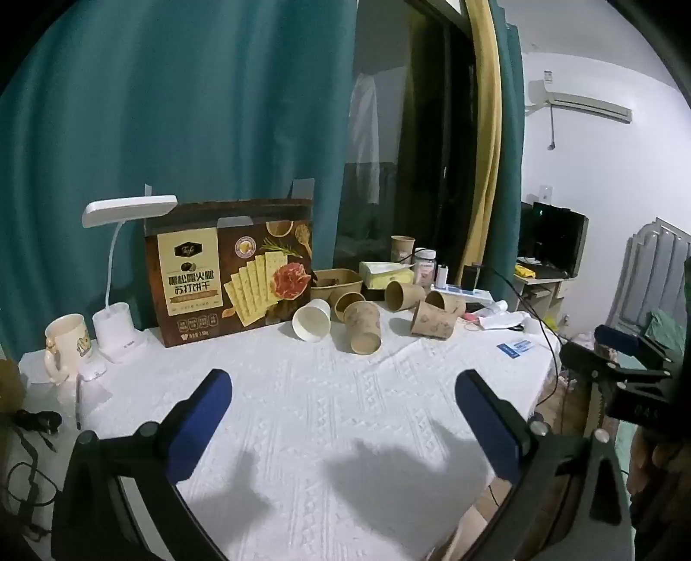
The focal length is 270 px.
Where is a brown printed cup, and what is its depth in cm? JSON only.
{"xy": [364, 328], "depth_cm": 46.4}
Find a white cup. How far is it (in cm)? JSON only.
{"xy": [312, 319], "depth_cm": 50.7}
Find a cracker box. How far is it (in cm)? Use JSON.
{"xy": [236, 270], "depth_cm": 47.2}
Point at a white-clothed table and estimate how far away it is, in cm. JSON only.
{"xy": [324, 410], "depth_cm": 34.5}
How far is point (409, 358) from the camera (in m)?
0.472
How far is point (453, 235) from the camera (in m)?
1.218
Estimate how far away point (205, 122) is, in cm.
41.3
